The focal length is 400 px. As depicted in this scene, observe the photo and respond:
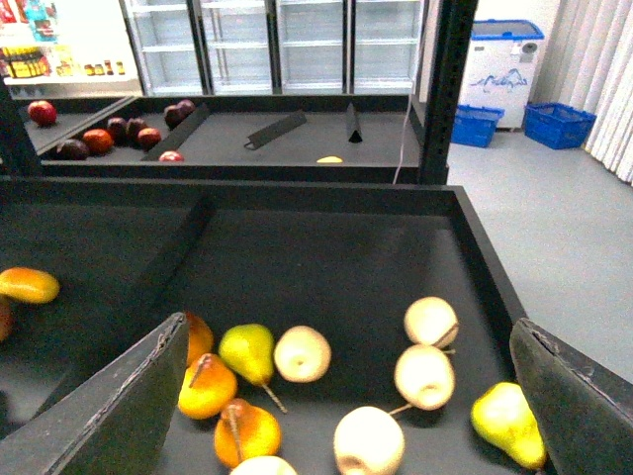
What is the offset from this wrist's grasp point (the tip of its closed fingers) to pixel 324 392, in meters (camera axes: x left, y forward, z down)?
(-0.004, 0.439, 0.183)

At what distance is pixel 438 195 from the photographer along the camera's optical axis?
0.920m

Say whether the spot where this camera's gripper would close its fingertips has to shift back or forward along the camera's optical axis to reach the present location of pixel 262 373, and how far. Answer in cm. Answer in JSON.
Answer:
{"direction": "forward", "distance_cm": 43.4}

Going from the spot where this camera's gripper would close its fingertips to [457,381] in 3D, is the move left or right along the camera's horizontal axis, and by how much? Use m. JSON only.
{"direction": "right", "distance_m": 0.188}

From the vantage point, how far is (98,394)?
0.070 metres

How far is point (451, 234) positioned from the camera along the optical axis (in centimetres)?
88.4

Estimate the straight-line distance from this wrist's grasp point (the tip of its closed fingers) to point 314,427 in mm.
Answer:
445

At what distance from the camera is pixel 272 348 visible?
22.56 inches

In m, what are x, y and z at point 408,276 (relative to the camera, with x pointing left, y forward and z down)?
(-0.179, 0.762, 0.066)

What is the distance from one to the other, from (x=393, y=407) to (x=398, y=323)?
16.6cm

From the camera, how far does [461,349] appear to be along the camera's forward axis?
1.956 feet

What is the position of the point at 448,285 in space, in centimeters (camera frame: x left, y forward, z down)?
(-24.8, 73.8, 8.1)

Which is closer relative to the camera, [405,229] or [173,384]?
[173,384]

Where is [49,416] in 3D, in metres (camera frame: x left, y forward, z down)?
(0.045, 0.065, 0.029)

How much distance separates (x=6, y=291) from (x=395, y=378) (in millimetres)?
686

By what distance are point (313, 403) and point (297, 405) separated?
0.070ft

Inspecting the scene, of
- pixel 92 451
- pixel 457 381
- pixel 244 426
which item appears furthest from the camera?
pixel 457 381

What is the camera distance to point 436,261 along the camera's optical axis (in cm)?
79.9

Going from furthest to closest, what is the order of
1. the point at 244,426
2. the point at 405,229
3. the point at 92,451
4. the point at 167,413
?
the point at 405,229
the point at 244,426
the point at 167,413
the point at 92,451

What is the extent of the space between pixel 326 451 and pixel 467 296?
38.5 cm

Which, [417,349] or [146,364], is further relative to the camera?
[417,349]

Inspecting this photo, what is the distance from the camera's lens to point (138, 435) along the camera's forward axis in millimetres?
77

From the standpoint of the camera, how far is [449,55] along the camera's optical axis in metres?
0.785

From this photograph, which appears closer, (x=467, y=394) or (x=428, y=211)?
(x=467, y=394)

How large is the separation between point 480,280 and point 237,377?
452mm

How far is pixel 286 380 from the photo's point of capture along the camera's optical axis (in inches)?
21.84
